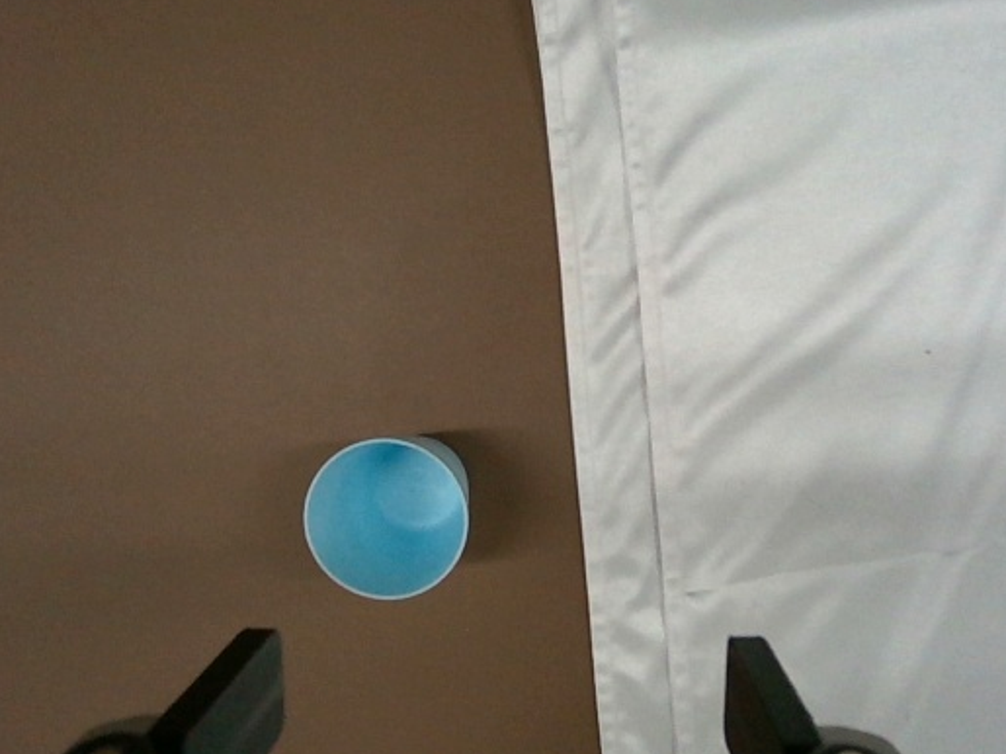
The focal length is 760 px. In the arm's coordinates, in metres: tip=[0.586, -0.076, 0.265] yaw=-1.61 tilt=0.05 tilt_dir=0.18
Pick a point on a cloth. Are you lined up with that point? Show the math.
Cloth: pixel (862, 165)
Where the gripper would land: (541, 475)
Offset right in the picture ≈ 0.180 m
Offset up in the picture ≈ 0.170 m
Picture right, in the arm's axes = (cos(yaw), sin(yaw)) = (cos(-1.61), sin(-1.61)) = (-0.039, -0.999)
Picture up, in the arm's axes = (-sin(yaw), cos(yaw)) = (0.999, -0.039)
Move = offset right × picture right + offset up × picture up = 0.180 × (-0.039, -0.999) + 0.170 × (0.999, -0.039) = (0.163, -0.186) m
New position = tip + move = (0.586, -0.076) + (0.163, -0.186) = (0.749, -0.262) m
Distance to move = √(0.163² + (-0.186)²) = 0.247 m
Lined up (within 0.02 m)? 0.247 ≥ 0.02, so no
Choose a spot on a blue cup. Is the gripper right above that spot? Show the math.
Blue cup: pixel (387, 501)
Where the gripper would land: (541, 475)
Offset right in the picture ≈ -0.089 m
Offset up in the picture ≈ -0.013 m
Picture right, in the arm's axes = (cos(yaw), sin(yaw)) = (cos(-1.61), sin(-1.61)) = (-0.039, -0.999)
Picture up, in the arm's axes = (-sin(yaw), cos(yaw)) = (0.999, -0.039)
Move = offset right × picture right + offset up × picture up = -0.089 × (-0.039, -0.999) + (-0.013) × (0.999, -0.039) = (-0.010, 0.089) m
New position = tip + move = (0.586, -0.076) + (-0.010, 0.089) = (0.576, 0.013) m
Distance to move = √((-0.010)² + 0.089²) = 0.090 m
Lined up (within 0.02 m)? 0.090 ≥ 0.02, so no
